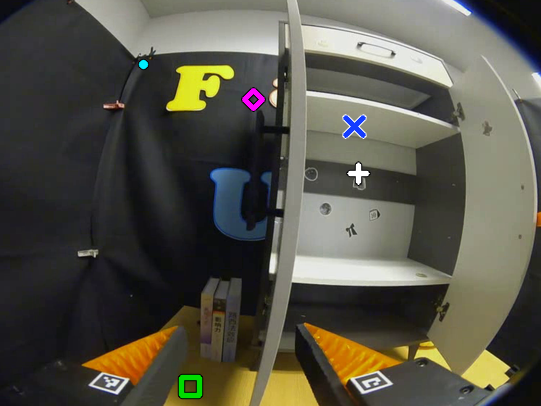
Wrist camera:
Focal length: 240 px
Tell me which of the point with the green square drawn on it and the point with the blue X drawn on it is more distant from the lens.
the point with the blue X drawn on it
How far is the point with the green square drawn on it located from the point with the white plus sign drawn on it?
86.8 cm
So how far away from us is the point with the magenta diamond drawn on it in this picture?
94.6 cm
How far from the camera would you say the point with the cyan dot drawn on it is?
85.6 cm
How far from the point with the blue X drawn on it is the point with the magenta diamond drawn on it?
50.9 cm
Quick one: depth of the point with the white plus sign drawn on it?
74.2 cm
